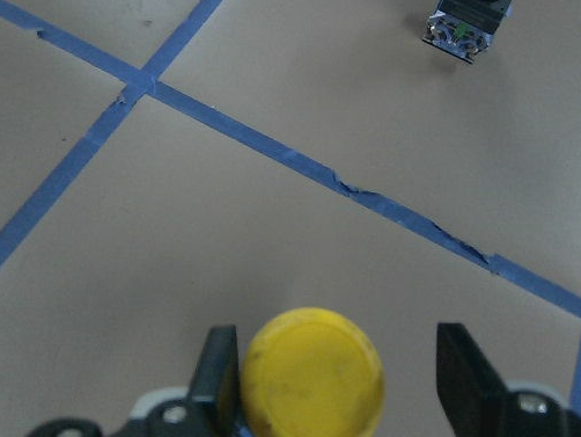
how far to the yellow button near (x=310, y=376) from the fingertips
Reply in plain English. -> The distance separating the yellow button near (x=310, y=376) from the fingertips is 23 mm.
